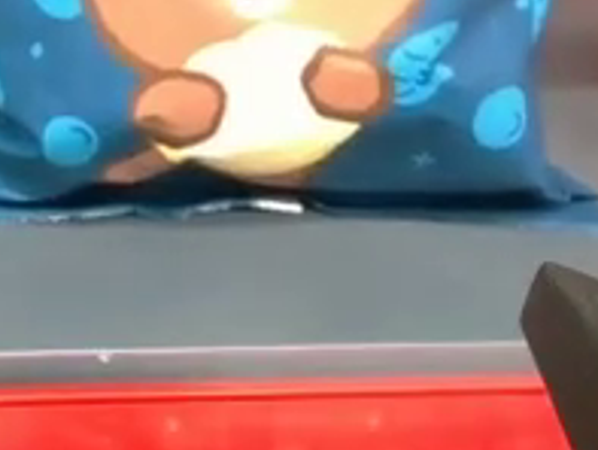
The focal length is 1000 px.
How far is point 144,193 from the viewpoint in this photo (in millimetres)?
287

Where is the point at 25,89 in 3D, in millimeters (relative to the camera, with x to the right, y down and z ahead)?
(-71, -36, 254)

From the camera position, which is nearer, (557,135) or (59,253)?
(59,253)

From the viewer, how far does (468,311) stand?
269 mm

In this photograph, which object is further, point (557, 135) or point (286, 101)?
point (557, 135)

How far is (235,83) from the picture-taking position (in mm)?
260

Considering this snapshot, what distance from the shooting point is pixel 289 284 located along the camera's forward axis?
27.0cm

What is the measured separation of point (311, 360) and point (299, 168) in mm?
56

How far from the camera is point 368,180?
290 mm

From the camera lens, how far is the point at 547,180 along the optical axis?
0.305m

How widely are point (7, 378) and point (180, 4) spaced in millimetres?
102

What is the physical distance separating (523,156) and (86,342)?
0.131 metres

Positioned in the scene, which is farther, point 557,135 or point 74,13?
point 557,135

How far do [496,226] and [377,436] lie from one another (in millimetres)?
80

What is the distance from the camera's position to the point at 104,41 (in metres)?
0.251

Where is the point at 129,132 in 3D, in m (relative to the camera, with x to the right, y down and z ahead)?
(-0.044, -0.024, 0.258)

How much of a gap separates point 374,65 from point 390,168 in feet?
0.107

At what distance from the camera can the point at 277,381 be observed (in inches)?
9.75

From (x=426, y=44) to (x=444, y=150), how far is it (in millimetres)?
32

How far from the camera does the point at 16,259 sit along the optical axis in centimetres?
26.3

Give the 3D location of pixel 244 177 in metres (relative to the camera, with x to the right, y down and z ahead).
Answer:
(-0.016, -0.013, 0.281)
